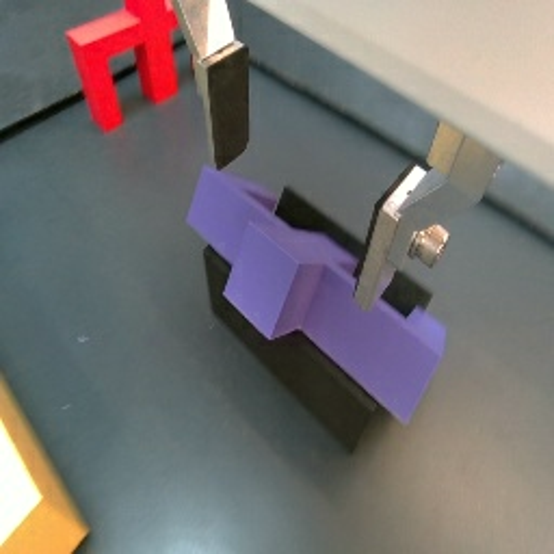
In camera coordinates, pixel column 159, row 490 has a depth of 187 millimeters.
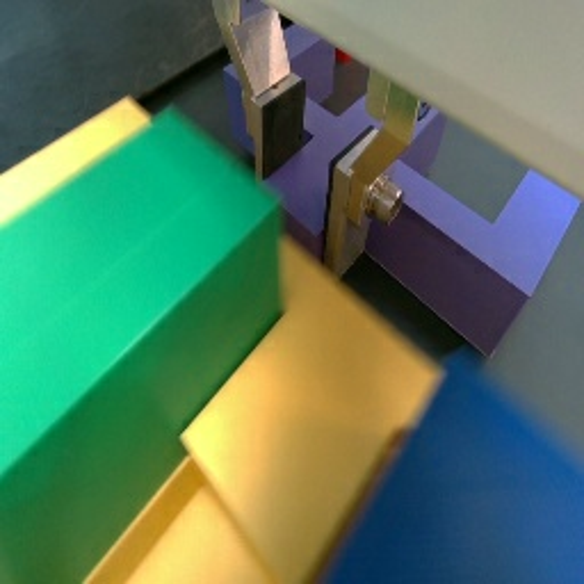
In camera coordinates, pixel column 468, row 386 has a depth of 51 millimeters.
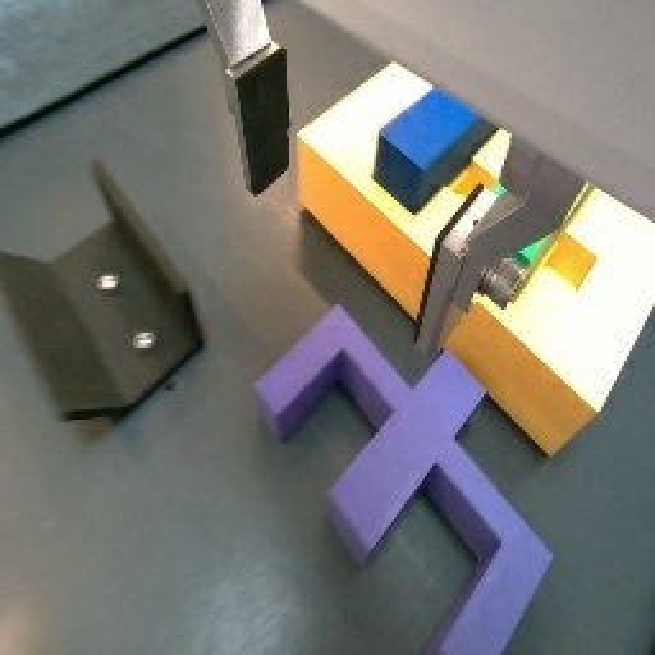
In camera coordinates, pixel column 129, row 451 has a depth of 245 millimeters.
